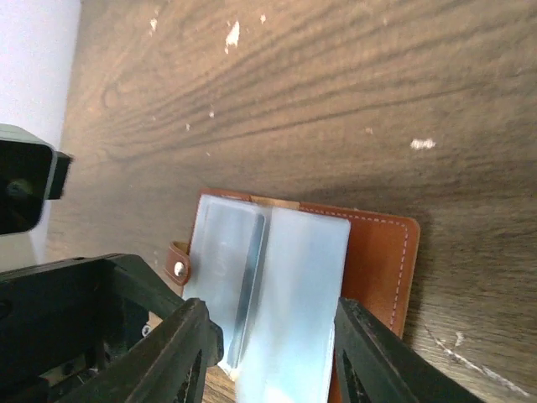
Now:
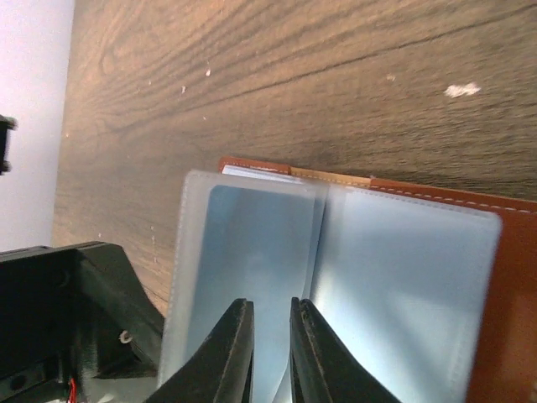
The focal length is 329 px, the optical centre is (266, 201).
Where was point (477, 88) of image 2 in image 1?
[433, 144]
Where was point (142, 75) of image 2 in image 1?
[146, 112]
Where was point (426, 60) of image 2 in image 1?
[396, 119]
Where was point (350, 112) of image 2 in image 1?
[337, 156]
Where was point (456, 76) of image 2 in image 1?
[418, 133]
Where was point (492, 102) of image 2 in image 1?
[445, 155]
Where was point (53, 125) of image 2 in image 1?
hidden
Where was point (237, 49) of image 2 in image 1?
[239, 97]
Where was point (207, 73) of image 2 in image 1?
[211, 114]
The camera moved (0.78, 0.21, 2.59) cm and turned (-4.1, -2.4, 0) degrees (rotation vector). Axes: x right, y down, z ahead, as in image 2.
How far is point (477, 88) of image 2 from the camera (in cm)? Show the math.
In image 1: (433, 144)
Lens distortion: small
With the camera's turn undone = (433, 144) rotated by (4.1, 2.4, 0) degrees = (453, 118)
Parallax in y = 118 − 88 = 30 px
Pixels from centre = 118 − 201 = -83 px
Depth = (focal length × move down − pixels from centre × move ahead) ÷ parallax = (329 × 0.21 − (-83) × 2.59) ÷ 30 = (69.09 − (-214.97)) ÷ 30 = 284.06 ÷ 30 = 9.5 cm
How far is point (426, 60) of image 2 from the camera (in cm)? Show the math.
In image 1: (396, 119)
Lens distortion: small
With the camera's turn undone = (396, 119) rotated by (4.1, 2.4, 0) degrees = (415, 92)
Parallax in y = 92 − 60 = 32 px
Pixels from centre = 92 − 201 = -109 px
Depth = (focal length × move down − pixels from centre × move ahead) ÷ parallax = (329 × 0.21 − (-109) × 2.59) ÷ 32 = (69.09 − (-282.31)) ÷ 32 = 351.4 ÷ 32 = 11.0 cm
